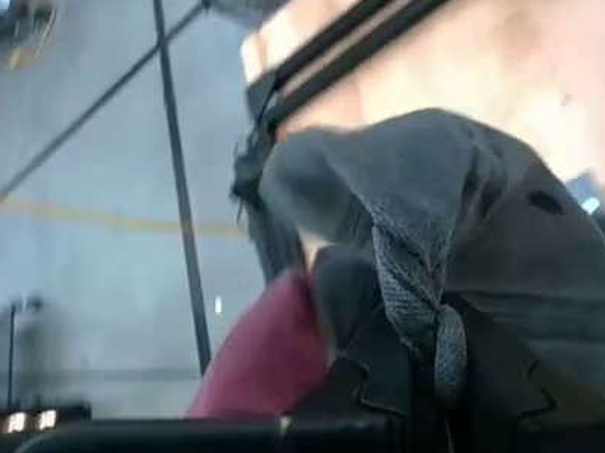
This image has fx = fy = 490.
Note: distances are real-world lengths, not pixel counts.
The direct distance between point (46, 168) and point (52, 171) works out to 0.3 feet.
The segment joining point (96, 94) and point (21, 134) has a length of 2.9 feet.
Of point (423, 337) and point (96, 94), the one with the larger depth is point (96, 94).
